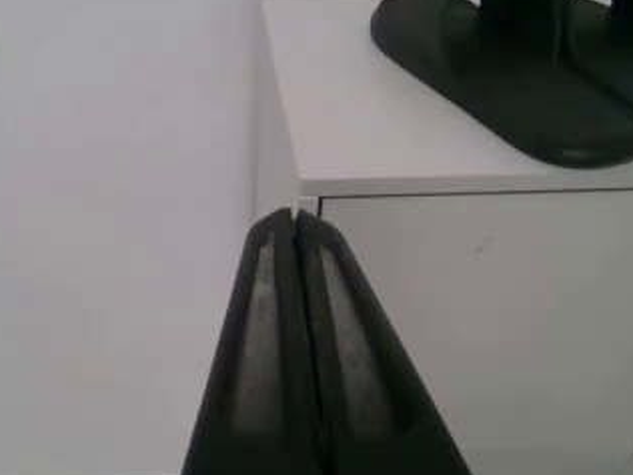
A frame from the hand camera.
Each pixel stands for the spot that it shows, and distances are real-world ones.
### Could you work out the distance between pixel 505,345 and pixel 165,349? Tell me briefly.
From pixel 505,345 to pixel 165,349 it is 16.8 in.

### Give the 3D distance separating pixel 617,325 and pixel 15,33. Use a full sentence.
The segment joining pixel 617,325 and pixel 15,33 has a length of 17.8 in.

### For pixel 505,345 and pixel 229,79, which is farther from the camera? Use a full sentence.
Of pixel 505,345 and pixel 229,79, the camera is farther from pixel 229,79.

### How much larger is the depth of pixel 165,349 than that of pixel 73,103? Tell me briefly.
The extra depth of pixel 165,349 over pixel 73,103 is 6.8 in.

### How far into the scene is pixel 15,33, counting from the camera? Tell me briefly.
The camera is separated from pixel 15,33 by 18.8 in.

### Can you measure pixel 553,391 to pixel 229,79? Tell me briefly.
The distance from pixel 553,391 to pixel 229,79 is 12.9 in.

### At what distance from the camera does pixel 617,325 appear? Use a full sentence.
In this image, the depth of pixel 617,325 is roughly 14.4 in.

